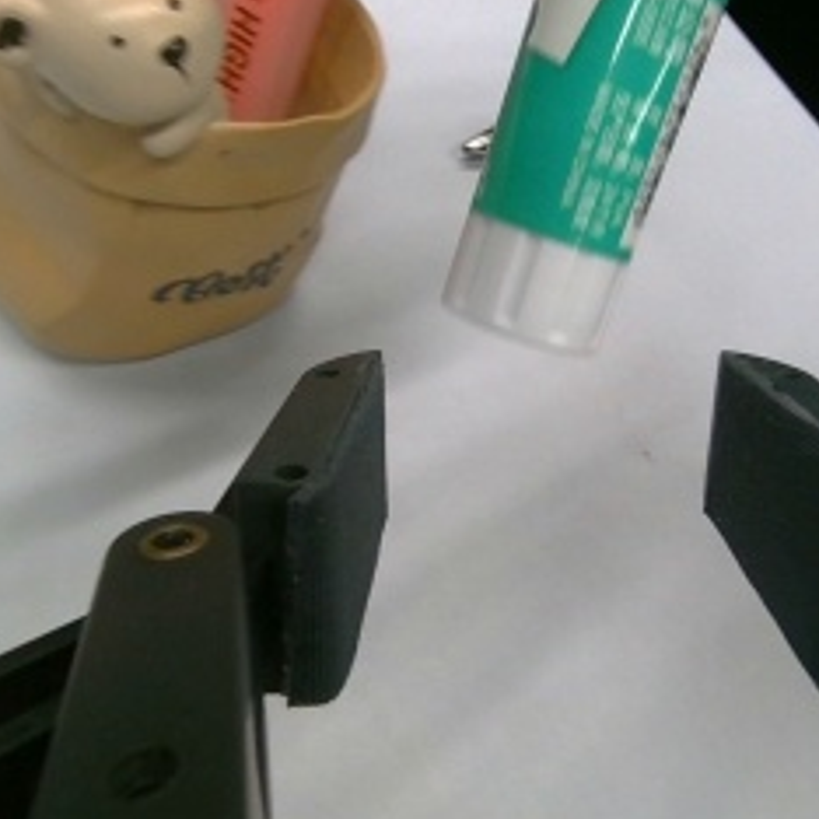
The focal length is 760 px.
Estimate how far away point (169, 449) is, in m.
0.183
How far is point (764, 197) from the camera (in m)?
0.376
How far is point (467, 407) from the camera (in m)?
0.230
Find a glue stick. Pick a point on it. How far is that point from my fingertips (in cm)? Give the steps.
Where the fingertips would meet: pixel (564, 419), depth ≈ 11.2 cm
Glue stick: pixel (593, 152), depth ≈ 9.9 cm
Forward = object depth - fingertip depth = 9.9 - 11.2 = -1.3 cm
Right of the fingertips ≈ 0.3 cm
Down from the fingertips ≈ -3.5 cm
Straight-line distance = √(forward² + right² + down²) = √((-1.3)² + 0.3² + (-3.5)²) = 3.7 cm
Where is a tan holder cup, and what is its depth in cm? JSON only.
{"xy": [131, 211], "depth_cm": 14.3}
